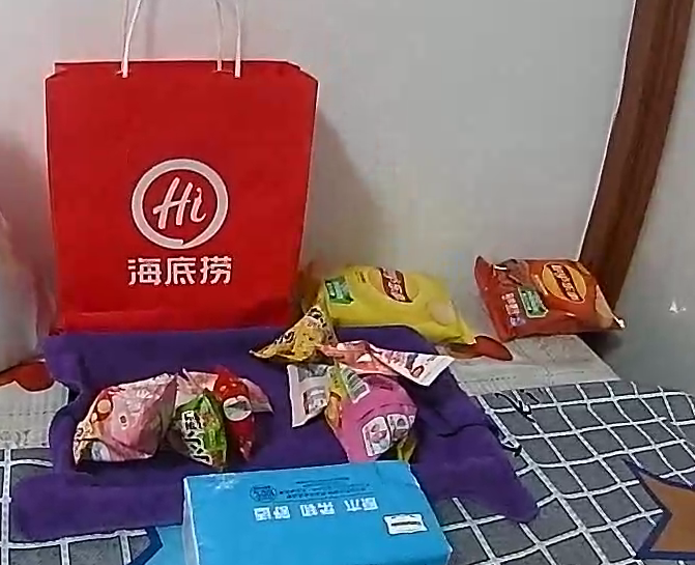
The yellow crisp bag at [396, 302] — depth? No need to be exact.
approx. 69 cm
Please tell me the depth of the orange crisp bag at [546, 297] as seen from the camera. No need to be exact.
approx. 77 cm
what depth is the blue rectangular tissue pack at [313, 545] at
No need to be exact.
approx. 35 cm
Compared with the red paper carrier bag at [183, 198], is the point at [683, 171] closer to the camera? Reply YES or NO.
NO
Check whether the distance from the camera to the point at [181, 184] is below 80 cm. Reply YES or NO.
YES
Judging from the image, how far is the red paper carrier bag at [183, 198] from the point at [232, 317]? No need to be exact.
approx. 13 cm
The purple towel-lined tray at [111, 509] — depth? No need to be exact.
approx. 38 cm
